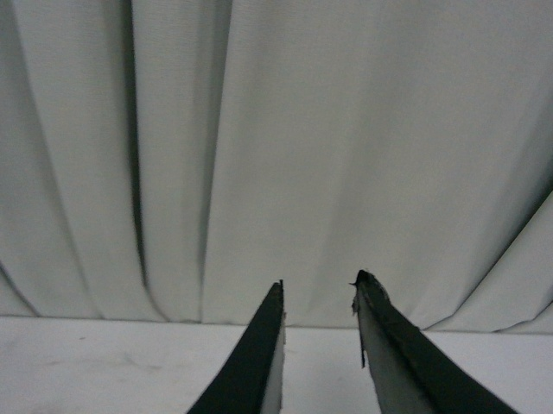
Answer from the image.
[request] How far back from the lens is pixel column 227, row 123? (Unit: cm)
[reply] The distance from the camera to pixel column 227, row 123 is 27.6 cm.
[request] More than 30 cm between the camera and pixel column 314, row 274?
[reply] yes
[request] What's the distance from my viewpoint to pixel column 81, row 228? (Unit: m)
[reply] Pixel column 81, row 228 lies at roughly 0.333 m from the camera.
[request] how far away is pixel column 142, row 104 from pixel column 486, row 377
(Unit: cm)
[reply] Going straight from pixel column 486, row 377 to pixel column 142, row 104 covers 53.9 cm.
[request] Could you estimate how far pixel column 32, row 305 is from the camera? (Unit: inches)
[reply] The distance from the camera to pixel column 32, row 305 is 17.0 in.
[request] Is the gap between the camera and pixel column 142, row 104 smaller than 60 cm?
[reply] yes
